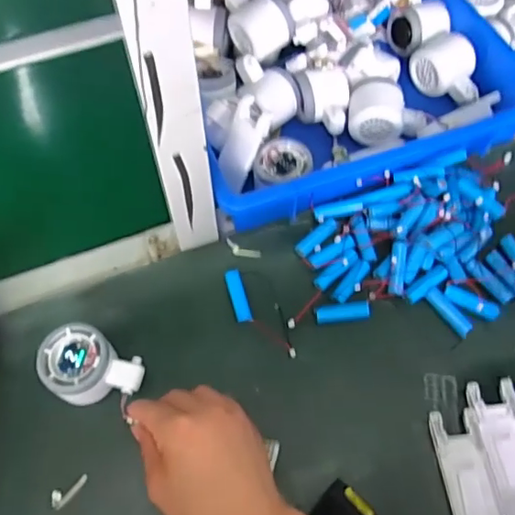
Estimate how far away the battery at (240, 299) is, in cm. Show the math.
Edges: (230, 269), (246, 322)
Actual span ≈ 5.2 cm
Apparent span = sqrt((246 - 230)^2 + (322 - 269)^2) = 55 px
Focal length ≈ 550 px
Depth = focal length * actual span / apparent span = 550 * 5.2 / 55 = 52.0 cm
